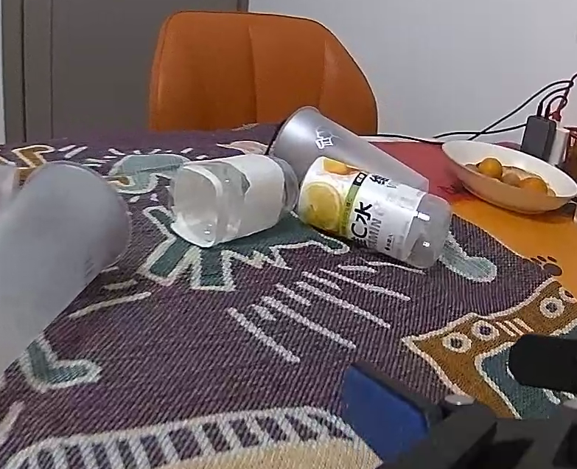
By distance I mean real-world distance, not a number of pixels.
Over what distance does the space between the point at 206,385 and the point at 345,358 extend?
3.63 inches

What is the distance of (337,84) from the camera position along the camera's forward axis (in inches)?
41.81

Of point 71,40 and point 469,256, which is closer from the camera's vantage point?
point 469,256

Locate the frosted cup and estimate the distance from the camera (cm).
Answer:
[10, 282], 27.0 cm

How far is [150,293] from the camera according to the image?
0.372 metres

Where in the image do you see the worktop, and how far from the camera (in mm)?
[246,333], 349 mm

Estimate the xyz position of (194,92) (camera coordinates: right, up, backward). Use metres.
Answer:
(-0.155, 0.244, -0.911)

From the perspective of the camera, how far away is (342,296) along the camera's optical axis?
403 millimetres

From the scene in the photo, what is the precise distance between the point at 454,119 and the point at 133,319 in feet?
3.418

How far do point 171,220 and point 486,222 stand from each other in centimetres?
36.4

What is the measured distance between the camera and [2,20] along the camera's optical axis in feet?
4.824

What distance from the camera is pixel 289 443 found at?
0.269 metres

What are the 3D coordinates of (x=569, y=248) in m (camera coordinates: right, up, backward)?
(0.335, -0.015, -0.587)

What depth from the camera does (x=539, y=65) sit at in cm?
98.4

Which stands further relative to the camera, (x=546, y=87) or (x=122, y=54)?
(x=122, y=54)

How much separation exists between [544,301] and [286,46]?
30.61 inches

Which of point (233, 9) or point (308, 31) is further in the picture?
point (233, 9)

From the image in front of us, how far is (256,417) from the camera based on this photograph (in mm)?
282

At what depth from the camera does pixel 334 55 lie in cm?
106.6
